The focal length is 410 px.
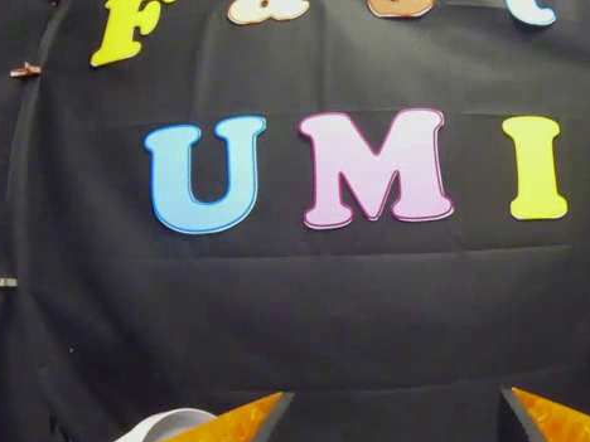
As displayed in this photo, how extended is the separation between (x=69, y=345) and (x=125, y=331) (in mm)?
228

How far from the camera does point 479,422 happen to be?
0.870 meters

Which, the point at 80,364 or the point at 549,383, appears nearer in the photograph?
the point at 549,383

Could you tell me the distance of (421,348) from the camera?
89.1cm

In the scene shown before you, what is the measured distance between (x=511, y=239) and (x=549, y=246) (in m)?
0.106

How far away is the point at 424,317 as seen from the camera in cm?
88.9

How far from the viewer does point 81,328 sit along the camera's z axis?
1.008 metres

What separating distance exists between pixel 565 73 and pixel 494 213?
524mm

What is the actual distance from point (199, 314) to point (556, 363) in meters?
0.927

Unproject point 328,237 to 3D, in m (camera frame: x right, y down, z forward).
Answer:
(0.076, 0.043, 0.929)

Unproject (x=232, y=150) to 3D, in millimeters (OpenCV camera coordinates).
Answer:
(-158, -193, 973)

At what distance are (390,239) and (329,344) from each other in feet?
1.052

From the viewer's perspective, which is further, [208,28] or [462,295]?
[208,28]

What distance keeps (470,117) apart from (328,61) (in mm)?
398

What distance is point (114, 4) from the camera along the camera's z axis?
105.2 cm

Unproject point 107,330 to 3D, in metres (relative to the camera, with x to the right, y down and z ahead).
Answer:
(-0.543, 0.337, 1.007)

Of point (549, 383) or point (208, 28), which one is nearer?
point (549, 383)

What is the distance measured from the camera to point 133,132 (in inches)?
39.74

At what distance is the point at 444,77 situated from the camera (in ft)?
3.006

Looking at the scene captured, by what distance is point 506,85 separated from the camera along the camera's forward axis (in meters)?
0.890

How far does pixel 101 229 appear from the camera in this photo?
100.4 centimetres
